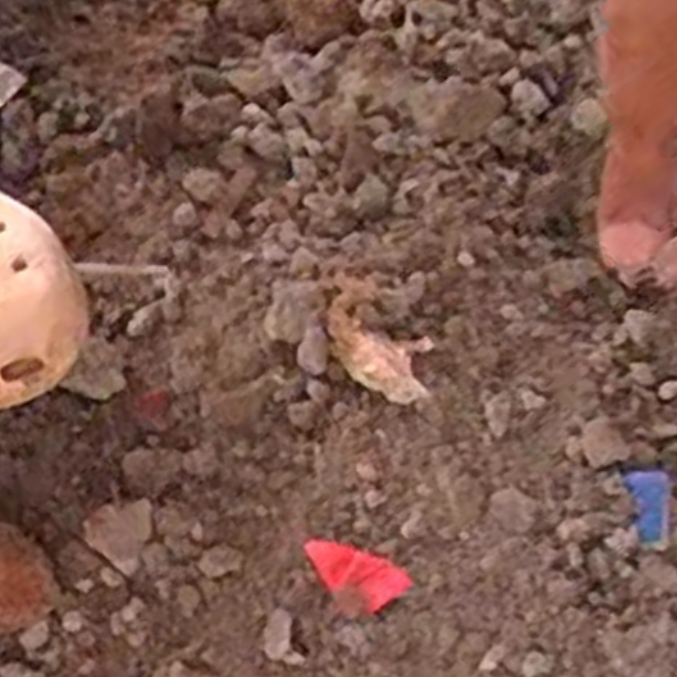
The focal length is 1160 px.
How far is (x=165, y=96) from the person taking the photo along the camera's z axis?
23.49 inches

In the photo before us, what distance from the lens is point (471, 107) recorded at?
59.4cm

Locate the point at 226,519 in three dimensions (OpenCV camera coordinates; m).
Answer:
(-0.048, 0.077, 0.489)

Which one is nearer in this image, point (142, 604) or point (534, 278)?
point (142, 604)

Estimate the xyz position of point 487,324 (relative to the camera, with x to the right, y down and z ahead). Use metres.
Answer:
(0.066, -0.006, 0.530)

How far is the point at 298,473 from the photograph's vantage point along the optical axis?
1.652 feet

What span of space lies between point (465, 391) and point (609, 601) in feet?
0.36

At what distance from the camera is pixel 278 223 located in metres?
0.56

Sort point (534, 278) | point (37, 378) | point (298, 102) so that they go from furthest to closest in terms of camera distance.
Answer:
point (298, 102) > point (534, 278) > point (37, 378)

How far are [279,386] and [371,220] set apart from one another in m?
0.10

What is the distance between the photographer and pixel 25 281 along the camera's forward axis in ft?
1.49

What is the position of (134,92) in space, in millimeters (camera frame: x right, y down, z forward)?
(-105, -125, 601)

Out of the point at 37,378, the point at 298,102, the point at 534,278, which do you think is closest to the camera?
the point at 37,378

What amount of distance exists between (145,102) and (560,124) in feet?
0.68

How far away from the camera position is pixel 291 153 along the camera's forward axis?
0.58 meters

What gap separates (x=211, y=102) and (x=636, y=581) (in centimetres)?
30.5

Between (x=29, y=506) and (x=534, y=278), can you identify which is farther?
(x=534, y=278)

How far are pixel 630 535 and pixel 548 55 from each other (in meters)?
0.27

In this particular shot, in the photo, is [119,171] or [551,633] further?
[119,171]

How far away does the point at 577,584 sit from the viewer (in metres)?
0.47

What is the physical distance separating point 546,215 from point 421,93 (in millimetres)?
93

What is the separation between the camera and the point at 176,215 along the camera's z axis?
56.6cm

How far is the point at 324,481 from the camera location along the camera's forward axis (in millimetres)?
502
